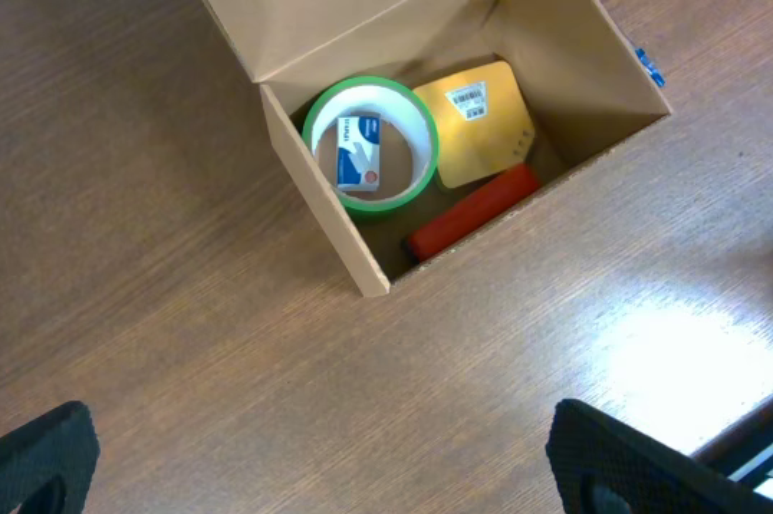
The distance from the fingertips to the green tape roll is 26.4 cm.
